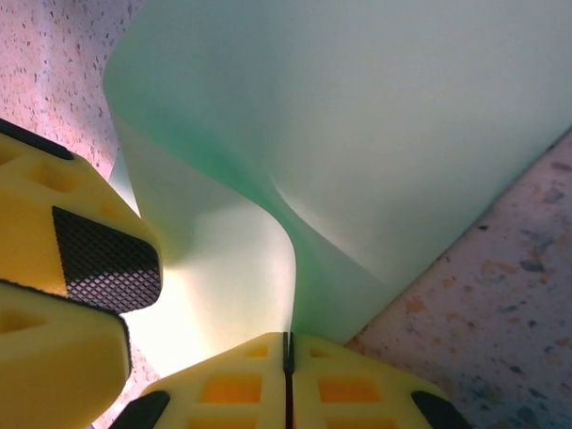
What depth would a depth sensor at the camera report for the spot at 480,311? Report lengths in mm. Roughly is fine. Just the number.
66
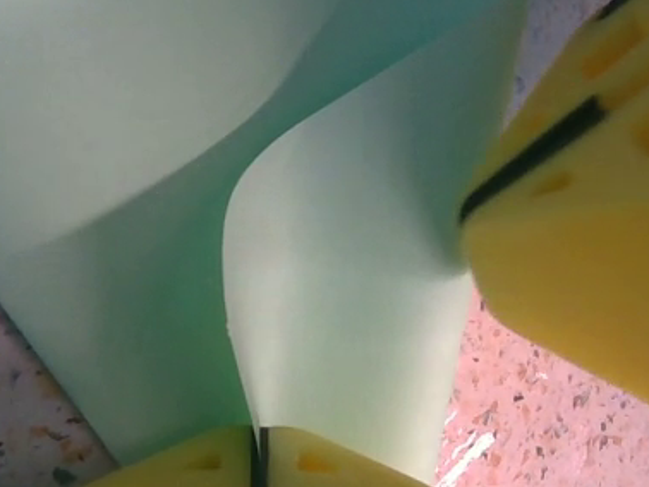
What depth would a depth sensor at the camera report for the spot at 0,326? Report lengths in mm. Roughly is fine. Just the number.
75
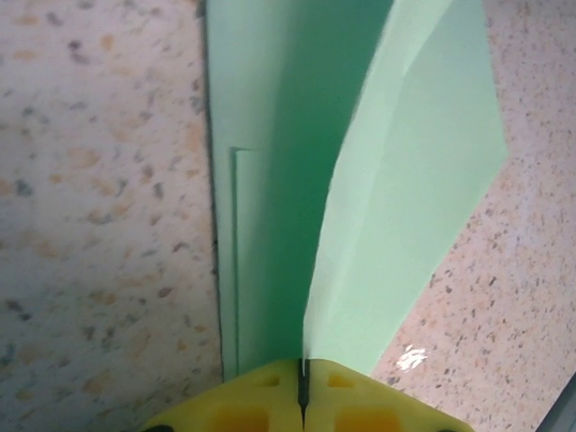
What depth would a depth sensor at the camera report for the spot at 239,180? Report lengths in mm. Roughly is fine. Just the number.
85
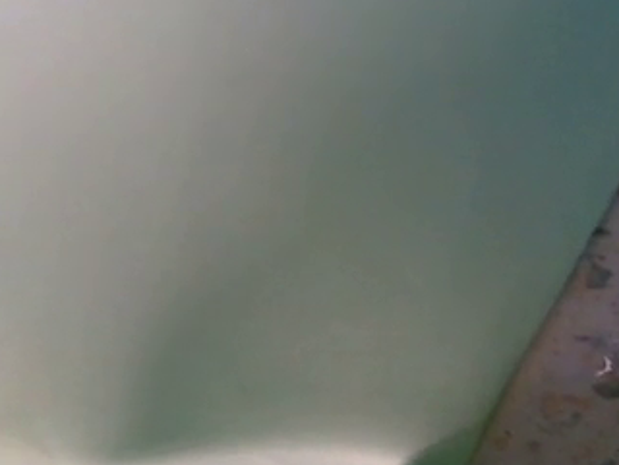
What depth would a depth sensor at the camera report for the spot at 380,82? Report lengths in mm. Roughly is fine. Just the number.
77
